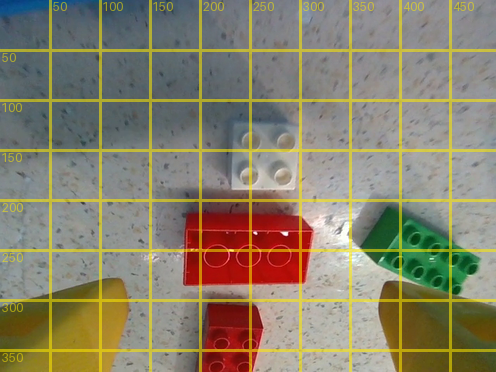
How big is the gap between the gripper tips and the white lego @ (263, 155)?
0.067 metres.
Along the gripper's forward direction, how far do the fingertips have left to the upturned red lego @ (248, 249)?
0.056 metres.
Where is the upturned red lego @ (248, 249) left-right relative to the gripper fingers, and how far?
Left 0.002 metres.
